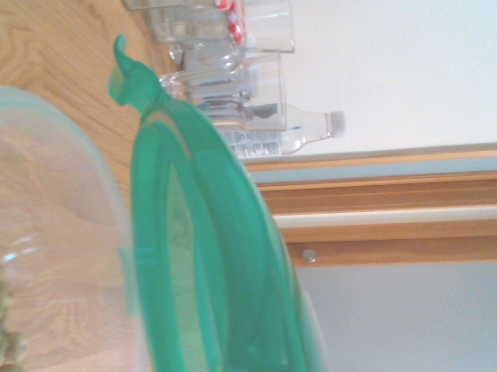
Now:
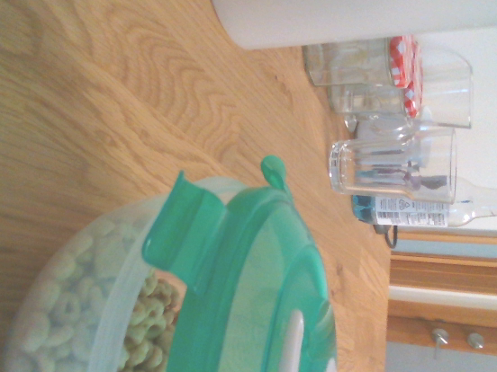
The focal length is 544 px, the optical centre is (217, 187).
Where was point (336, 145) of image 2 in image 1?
[163, 78]
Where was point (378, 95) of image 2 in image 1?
[201, 20]
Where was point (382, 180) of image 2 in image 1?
[215, 112]
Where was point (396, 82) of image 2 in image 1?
[217, 2]
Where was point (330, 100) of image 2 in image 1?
[150, 27]
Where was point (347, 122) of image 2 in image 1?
[172, 53]
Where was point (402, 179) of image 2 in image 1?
[235, 110]
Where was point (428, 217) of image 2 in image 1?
[262, 147]
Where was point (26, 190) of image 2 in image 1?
out of view
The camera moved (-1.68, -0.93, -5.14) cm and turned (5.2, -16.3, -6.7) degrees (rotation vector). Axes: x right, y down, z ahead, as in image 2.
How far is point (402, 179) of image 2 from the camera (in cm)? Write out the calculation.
In image 1: (235, 110)
Lens distortion: small
Corrected for the turn = (235, 110) rotated by (-5.2, 16.3, 6.7) degrees = (401, 169)
Disparity in y = 169 − 179 = -10 px
Pixels from centre = 169 − 187 = -18 px
Depth = (focal length × move down − pixels from centre × move ahead) / disparity = (544 × (-0.93) − (-18) × (-5.14)) / (-10) = (-505.92 − 92.52) / (-10) = -598.44 / (-10) = 59.8 cm
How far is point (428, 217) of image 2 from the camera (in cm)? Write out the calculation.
In image 1: (262, 147)
Lens distortion: small
Corrected for the turn = (262, 147) rotated by (-5.2, 16.3, 6.7) degrees = (427, 211)
Disparity in y = 211 − 217 = -6 px, too small to triangulate
Depth ≈ 70.1 cm
